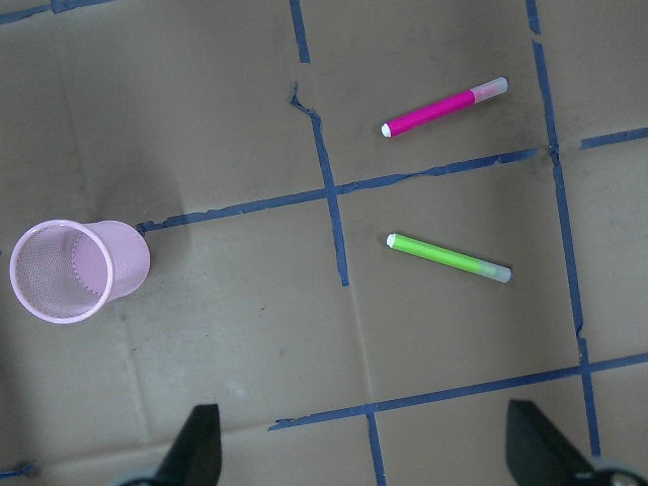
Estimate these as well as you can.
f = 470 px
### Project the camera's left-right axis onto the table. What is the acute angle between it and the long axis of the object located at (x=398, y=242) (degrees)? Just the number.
17

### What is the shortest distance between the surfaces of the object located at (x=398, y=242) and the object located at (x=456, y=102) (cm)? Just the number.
10.0

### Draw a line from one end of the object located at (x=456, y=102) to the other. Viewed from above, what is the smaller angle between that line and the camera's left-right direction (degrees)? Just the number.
22

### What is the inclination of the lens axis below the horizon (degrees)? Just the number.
85

